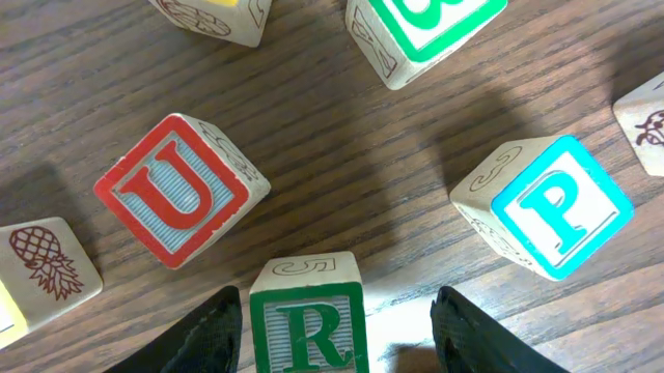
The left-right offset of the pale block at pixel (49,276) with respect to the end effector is 8.2 cm left.
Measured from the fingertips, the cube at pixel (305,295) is 1.2 cm away.
